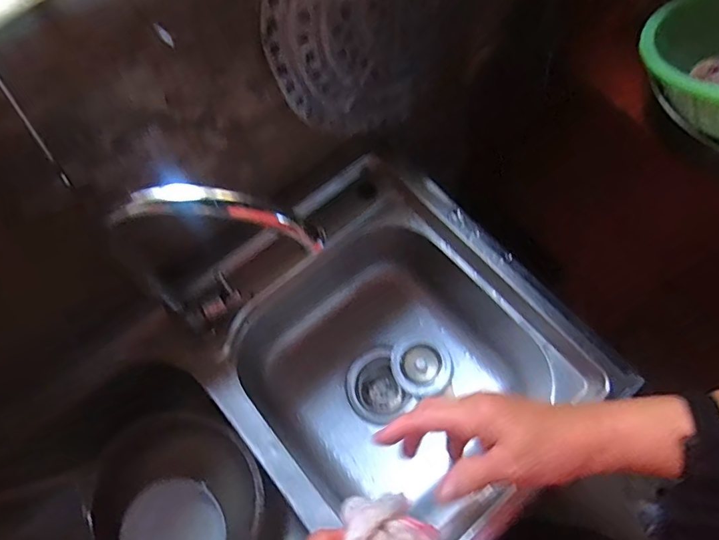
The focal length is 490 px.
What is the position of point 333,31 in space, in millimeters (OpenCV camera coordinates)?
(-24, -222, 458)

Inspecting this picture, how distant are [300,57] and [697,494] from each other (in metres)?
0.461

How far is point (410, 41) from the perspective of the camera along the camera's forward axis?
525 mm

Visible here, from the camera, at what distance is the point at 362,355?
0.734 meters

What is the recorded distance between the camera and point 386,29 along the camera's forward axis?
0.493m

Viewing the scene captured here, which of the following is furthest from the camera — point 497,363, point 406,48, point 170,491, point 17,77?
point 497,363

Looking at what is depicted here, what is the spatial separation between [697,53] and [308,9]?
56.3 centimetres

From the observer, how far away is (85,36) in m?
0.326

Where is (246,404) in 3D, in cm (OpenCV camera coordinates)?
(-13.0, 15.5, 56.2)

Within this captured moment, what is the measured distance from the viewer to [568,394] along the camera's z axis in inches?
22.26

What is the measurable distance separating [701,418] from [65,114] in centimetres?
48.7

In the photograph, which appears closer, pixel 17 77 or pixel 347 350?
pixel 17 77

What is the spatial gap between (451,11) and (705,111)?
0.300m

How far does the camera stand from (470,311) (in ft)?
2.290

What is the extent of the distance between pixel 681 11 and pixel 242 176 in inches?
24.39

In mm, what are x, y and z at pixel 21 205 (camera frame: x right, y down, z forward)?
(-266, -51, 383)

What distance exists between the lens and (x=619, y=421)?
0.339 metres

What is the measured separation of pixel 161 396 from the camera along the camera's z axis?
25.15 inches

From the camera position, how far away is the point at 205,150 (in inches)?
19.15

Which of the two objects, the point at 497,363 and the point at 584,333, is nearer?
the point at 584,333

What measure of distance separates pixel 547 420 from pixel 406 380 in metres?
0.365

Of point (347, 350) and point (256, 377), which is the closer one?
point (256, 377)

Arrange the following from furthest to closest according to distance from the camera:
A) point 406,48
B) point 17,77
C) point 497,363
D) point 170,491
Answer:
1. point 497,363
2. point 170,491
3. point 406,48
4. point 17,77
